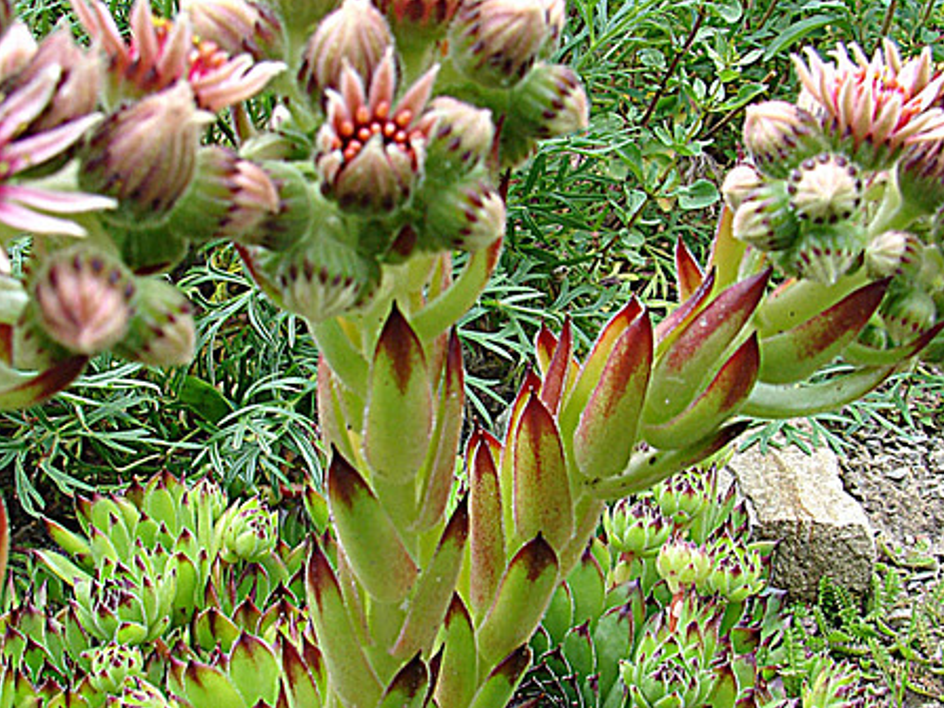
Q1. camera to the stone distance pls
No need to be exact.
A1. 57cm

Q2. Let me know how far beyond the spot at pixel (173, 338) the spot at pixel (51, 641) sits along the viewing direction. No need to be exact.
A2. 19cm

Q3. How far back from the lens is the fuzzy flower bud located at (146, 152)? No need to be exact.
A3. 25cm

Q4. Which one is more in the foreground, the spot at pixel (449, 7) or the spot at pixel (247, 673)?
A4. the spot at pixel (449, 7)

